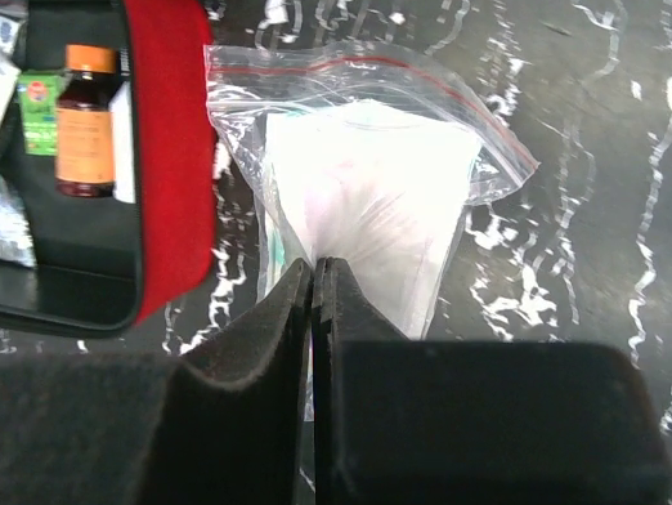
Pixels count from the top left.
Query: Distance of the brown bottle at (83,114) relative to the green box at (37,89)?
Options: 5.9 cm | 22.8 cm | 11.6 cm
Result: 5.9 cm
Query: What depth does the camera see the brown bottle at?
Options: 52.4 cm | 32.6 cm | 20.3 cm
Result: 32.6 cm
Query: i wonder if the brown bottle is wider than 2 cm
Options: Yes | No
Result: Yes
